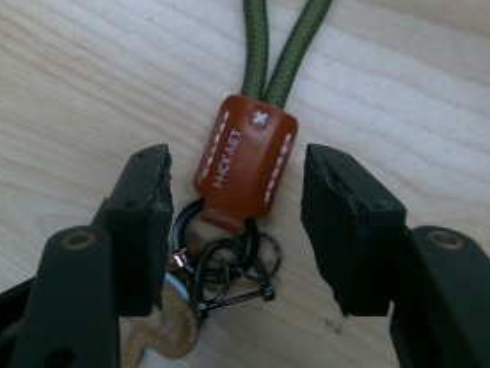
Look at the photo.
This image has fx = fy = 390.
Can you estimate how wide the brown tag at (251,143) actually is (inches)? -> 0.9 inches
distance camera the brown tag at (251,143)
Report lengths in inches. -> 4.5 inches
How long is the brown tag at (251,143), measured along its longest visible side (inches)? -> 1.5 inches
